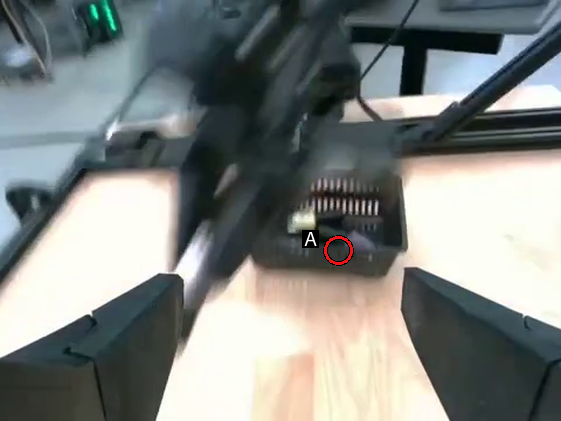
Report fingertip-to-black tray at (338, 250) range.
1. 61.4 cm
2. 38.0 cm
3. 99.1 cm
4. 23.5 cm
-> 4. 23.5 cm
